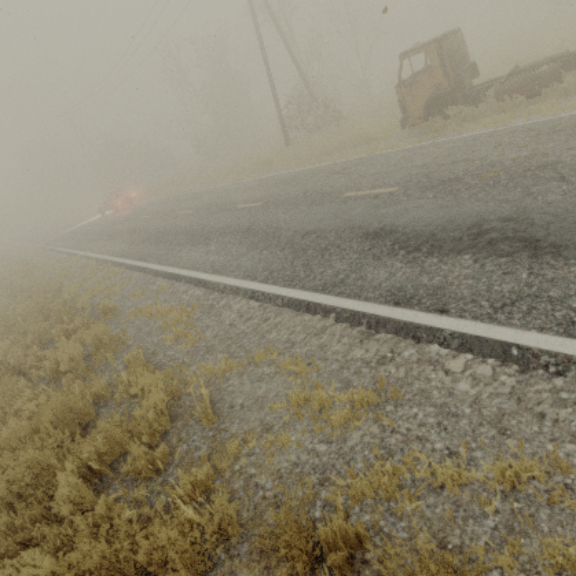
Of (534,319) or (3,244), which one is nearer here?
(534,319)

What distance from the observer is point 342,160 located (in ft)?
48.6

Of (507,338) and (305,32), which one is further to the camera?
(305,32)

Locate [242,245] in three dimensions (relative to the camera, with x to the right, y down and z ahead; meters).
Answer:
(-1.08, -1.00, 9.97)

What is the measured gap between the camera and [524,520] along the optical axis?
2991 mm

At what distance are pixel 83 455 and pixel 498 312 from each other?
4575 millimetres

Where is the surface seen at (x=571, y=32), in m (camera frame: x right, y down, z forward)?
(11.91, -10.97, 19.50)

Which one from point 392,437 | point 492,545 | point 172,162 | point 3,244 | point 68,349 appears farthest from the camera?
point 3,244

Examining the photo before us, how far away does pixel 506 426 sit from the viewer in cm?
362

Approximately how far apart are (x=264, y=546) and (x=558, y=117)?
10025 mm

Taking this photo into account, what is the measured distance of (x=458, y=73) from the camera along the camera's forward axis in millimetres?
13229

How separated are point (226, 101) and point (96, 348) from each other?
33124mm

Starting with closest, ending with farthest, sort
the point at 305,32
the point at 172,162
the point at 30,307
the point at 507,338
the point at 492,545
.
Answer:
the point at 492,545 → the point at 507,338 → the point at 30,307 → the point at 172,162 → the point at 305,32

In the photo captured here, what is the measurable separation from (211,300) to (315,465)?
481 centimetres

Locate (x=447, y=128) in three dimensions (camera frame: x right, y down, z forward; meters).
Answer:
(4.66, -4.80, 13.42)

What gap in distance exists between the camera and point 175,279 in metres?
10.2

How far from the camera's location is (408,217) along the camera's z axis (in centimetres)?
742

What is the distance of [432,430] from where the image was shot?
3816 mm

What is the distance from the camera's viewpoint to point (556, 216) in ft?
18.5

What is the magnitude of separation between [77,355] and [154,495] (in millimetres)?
3859

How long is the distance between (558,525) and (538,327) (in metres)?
1.77

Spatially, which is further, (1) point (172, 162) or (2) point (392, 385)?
(1) point (172, 162)

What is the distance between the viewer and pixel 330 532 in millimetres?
3078
